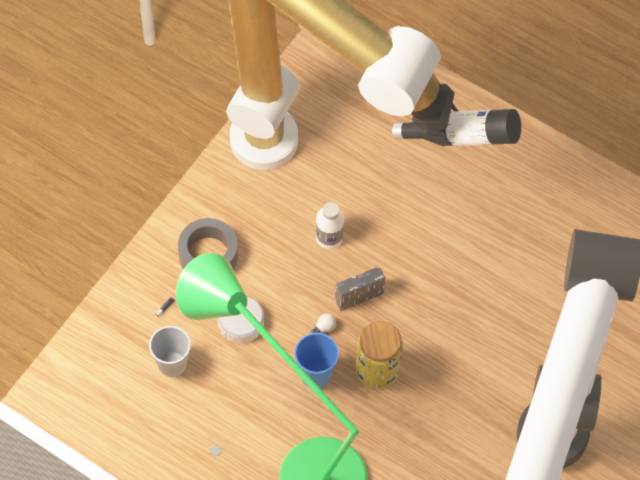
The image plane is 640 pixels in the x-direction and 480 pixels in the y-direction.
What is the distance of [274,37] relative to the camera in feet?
10.525

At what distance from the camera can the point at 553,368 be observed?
2773 millimetres

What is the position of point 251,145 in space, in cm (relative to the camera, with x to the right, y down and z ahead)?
(-13.1, -18.1, 350.2)

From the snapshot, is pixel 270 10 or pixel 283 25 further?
pixel 283 25

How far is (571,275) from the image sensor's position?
279.5 cm

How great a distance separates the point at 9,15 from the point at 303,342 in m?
1.609

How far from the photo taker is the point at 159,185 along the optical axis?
4.286 metres

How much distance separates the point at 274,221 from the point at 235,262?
0.120m

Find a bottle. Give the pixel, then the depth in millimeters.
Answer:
(330, 226), 3372 millimeters

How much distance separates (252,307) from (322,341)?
158mm

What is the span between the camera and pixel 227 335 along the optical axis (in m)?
3.335

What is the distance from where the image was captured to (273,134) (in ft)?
11.114

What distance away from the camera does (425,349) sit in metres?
3.355

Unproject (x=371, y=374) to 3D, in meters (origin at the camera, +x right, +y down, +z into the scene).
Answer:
(0.092, 0.240, 3.259)

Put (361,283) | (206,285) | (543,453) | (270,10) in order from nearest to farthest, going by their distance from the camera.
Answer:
(543,453) < (206,285) < (270,10) < (361,283)

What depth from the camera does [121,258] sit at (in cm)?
342.8

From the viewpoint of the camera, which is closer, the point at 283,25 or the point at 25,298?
the point at 25,298

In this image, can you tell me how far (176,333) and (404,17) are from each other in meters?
1.499

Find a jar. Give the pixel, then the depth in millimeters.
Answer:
(379, 354), 3203 millimeters
